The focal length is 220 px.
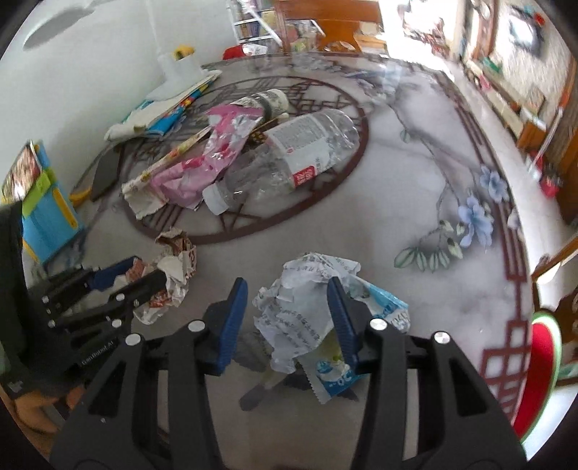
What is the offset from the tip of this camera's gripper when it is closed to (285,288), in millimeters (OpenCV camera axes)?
(-2, -2, -7)

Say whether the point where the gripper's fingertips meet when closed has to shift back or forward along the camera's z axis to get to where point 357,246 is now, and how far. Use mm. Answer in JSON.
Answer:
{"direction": "forward", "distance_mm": 63}

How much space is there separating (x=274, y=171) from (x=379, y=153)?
0.139 m

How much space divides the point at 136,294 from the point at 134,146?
40.1cm

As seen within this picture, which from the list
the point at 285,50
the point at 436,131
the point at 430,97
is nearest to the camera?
the point at 436,131

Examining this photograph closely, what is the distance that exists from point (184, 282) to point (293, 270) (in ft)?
0.312

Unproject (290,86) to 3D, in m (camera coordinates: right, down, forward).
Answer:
(0.006, -0.281, 0.382)

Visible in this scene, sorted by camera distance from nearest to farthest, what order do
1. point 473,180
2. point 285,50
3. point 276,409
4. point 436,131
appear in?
point 276,409, point 473,180, point 436,131, point 285,50

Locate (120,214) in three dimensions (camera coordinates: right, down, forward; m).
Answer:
(-0.253, -0.018, 0.268)

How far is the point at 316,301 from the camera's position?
0.120m

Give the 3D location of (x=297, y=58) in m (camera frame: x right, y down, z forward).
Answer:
(0.027, -0.472, 0.494)

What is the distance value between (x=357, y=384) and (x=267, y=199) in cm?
19.5

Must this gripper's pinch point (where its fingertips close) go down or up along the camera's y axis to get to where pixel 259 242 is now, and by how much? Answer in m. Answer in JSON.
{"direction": "up", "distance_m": 0.022}

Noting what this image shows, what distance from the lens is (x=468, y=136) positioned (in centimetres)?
25.2

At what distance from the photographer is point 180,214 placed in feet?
0.801

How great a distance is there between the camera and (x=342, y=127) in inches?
8.11

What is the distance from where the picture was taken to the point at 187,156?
0.228 metres

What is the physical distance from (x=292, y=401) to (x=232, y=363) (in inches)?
2.29

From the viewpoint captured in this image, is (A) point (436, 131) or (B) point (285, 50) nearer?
(A) point (436, 131)

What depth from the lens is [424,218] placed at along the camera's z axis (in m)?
0.194

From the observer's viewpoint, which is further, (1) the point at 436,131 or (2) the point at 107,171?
(2) the point at 107,171

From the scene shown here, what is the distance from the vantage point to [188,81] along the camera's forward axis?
431 mm

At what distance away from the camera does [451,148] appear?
240 mm

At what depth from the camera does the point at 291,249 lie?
0.656 feet

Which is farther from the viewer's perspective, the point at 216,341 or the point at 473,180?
the point at 473,180

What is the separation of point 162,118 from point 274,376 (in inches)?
19.01

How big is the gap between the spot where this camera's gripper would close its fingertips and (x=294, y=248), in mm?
73
